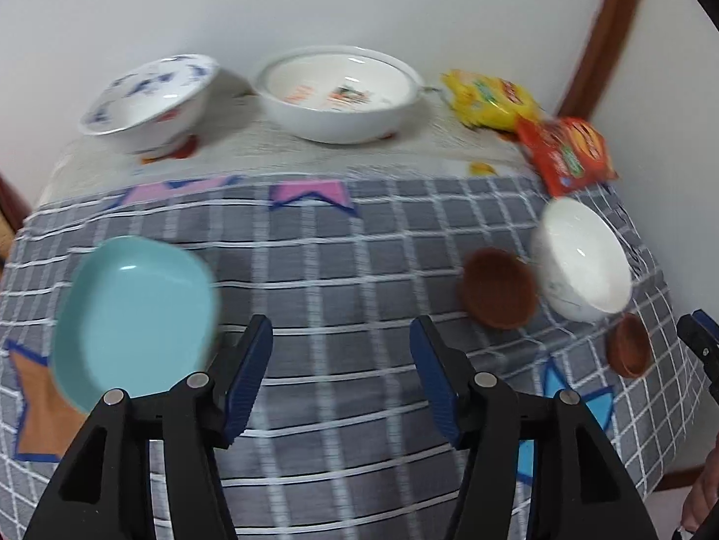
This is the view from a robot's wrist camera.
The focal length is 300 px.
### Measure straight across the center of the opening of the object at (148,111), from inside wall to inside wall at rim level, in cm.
16.6 centimetres

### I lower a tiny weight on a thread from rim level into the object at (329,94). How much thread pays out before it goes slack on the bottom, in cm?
5.5 centimetres

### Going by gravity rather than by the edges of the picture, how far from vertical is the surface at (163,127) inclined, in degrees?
24 deg

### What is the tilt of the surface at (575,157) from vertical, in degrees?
71 deg

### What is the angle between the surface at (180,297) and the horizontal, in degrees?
27 deg

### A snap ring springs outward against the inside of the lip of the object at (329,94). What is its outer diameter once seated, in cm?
18.7 centimetres

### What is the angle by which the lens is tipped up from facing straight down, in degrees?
30 deg

